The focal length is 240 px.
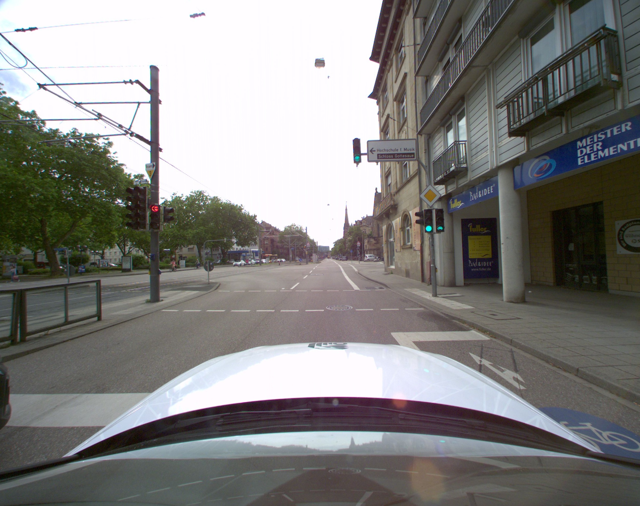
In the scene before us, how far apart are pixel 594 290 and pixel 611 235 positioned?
5.97 feet

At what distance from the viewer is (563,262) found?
950cm

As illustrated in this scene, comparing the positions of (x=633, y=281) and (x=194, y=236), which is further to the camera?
(x=194, y=236)

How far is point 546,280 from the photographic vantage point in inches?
386

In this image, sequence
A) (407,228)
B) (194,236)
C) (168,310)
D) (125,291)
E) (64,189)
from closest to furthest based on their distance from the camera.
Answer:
(168,310)
(125,291)
(407,228)
(64,189)
(194,236)

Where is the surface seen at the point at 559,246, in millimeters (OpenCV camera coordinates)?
(9370, -206, 9530)

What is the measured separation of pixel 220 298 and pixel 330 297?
394 centimetres

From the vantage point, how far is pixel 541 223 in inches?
392

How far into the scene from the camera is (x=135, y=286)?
13.5m

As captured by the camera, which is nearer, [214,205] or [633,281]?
[633,281]

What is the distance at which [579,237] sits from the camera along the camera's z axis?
10.5 metres

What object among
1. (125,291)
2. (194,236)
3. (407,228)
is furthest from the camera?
(194,236)

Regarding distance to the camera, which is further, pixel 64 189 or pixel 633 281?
pixel 64 189

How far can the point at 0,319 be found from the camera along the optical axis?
19.8 ft

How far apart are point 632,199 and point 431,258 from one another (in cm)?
602

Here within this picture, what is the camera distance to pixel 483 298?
7.55 meters

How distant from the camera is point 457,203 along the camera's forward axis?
9.72 meters

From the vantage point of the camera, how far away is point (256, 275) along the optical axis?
2068 cm

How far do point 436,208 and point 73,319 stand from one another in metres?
12.3

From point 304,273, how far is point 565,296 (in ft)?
58.6

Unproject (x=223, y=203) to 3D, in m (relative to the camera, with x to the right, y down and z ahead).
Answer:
(-27.53, -12.80, 65.41)

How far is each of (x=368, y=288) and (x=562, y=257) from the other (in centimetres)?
773

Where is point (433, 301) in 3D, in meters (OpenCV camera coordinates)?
(3.46, 1.56, 7.62)
